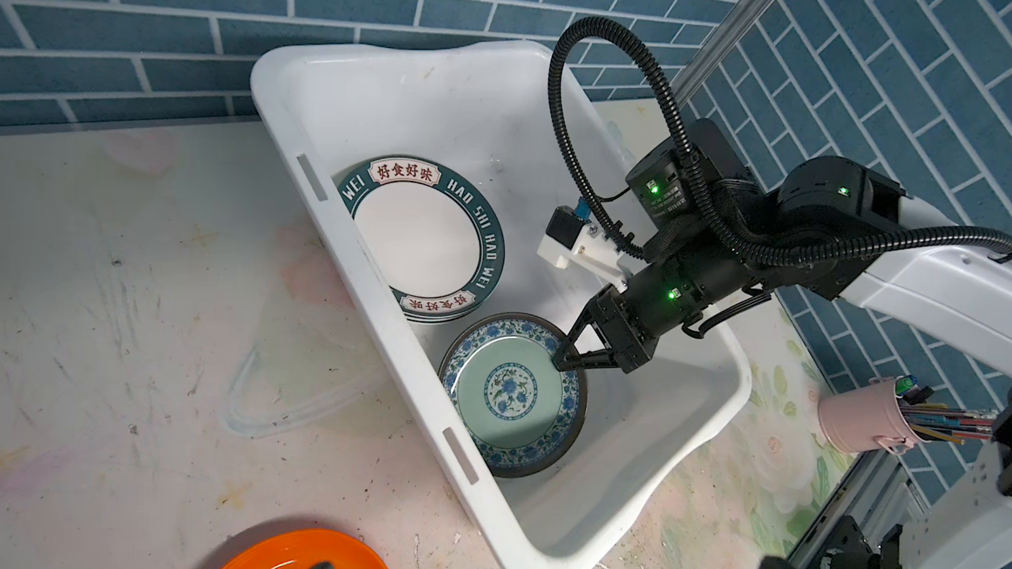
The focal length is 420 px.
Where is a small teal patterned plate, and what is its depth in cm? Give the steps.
Position in the image: (521, 403)
Opposite edges: (482, 321), (557, 459)
Size in pixels = √((557 − 482)² + (459 − 321)²) = 157 px
True size ≈ 14.3 cm
Distance = focal length × true size / size in pixels = 420 × 14.3 / 157 = 38.3 cm
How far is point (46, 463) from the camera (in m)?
0.297
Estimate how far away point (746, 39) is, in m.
0.754
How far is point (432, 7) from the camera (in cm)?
46.1
